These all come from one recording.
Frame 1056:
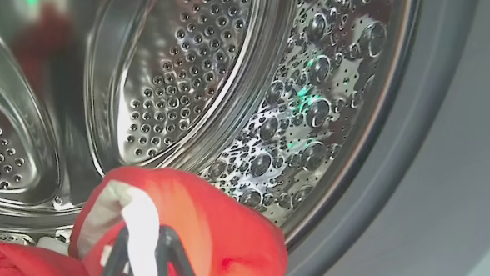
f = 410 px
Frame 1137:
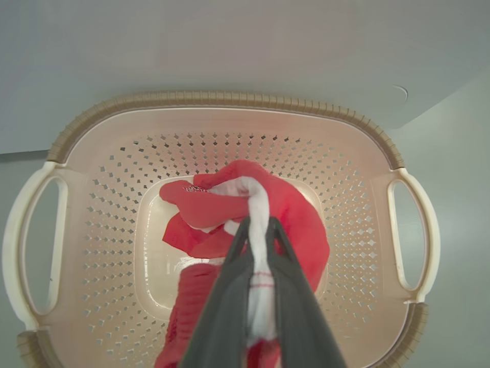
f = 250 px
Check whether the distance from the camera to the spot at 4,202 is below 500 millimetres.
Yes.
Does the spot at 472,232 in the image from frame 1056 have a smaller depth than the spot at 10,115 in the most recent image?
Yes.
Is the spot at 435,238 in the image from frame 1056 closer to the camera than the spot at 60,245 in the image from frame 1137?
Yes.
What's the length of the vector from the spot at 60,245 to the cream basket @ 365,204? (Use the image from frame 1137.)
About 239 millimetres.
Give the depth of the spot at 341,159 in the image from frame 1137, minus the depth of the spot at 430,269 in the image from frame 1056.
76 millimetres.
